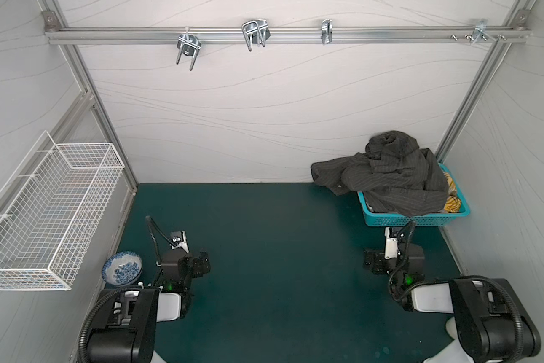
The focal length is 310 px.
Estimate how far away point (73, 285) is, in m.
0.61
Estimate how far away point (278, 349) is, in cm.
83.2
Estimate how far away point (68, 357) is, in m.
0.86
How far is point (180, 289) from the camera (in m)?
0.76
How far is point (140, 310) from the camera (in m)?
0.49
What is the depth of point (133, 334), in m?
0.46
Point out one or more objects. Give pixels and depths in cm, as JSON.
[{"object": "white wire basket", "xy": [38, 231], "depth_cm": 69.8}, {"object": "blue white ceramic bowl", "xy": [122, 269], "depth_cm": 98.0}]
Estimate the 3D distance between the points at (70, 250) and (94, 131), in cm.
55.9
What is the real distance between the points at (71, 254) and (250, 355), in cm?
51.3
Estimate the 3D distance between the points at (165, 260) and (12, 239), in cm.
30.8
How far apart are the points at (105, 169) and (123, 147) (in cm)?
44.2
